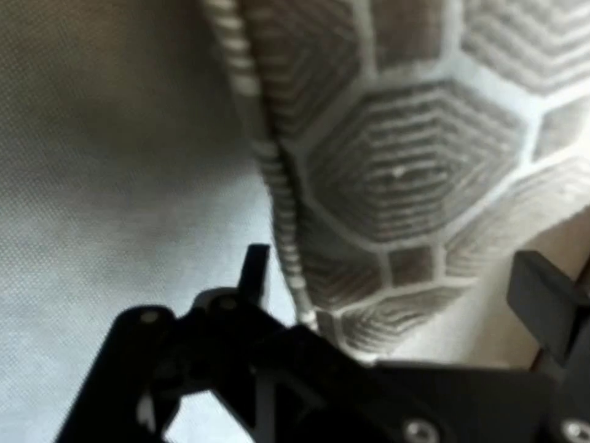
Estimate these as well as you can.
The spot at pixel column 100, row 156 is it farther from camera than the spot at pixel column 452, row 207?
yes
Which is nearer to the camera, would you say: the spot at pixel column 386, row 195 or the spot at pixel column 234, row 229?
The closer one is the spot at pixel column 386, row 195.
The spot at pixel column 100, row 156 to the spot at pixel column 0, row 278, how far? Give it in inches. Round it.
I'd say 2 inches.
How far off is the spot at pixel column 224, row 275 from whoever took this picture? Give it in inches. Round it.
Maybe 8 inches.
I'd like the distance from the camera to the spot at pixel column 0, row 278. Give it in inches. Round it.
Somewhere near 6 inches.
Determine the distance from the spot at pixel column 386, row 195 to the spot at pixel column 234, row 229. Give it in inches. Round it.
4 inches
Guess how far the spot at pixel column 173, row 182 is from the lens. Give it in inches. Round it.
Maybe 7 inches.
